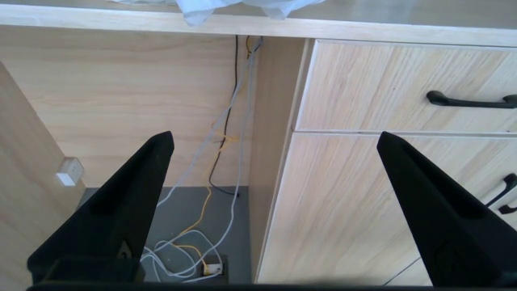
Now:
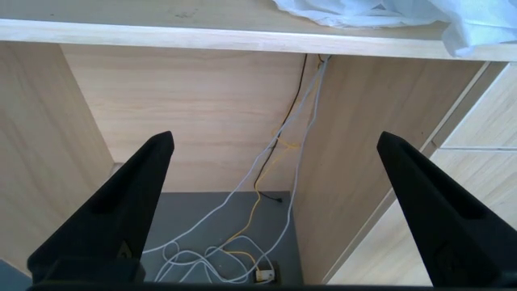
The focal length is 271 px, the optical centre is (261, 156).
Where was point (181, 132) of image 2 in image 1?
[125, 126]
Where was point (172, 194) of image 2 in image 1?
hidden
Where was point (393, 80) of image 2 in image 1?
[281, 66]
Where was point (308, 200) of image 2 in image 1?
[253, 194]
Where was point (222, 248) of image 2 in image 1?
[172, 242]
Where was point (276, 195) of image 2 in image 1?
[234, 190]
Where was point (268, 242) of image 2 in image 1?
[217, 235]
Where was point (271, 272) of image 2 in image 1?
[220, 265]
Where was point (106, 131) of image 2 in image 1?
[50, 124]
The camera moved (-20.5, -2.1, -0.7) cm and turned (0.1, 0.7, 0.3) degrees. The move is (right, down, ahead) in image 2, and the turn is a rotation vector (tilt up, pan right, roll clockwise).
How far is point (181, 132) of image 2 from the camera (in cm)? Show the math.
Match in image 1: (125, 126)
Lens distortion: small
Corrected for the turn = (125, 126) rotated by (-0.1, -0.7, -0.3) degrees = (121, 127)
Disparity in x = 121 - 181 = -60 px
Pixels from centre = 121 - 261 = -140 px
Depth = (focal length · move right - pixels from centre · move ahead) / disparity = (271 · (-20.5) - (-140) · (-0.7)) / (-60) = (-5555.5 - 98) / (-60) = -5653.5 / (-60) = 94.2 cm
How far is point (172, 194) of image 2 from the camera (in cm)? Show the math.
Match in image 1: hidden, so can't triangulate
Depth by eye ≈ 120.3 cm
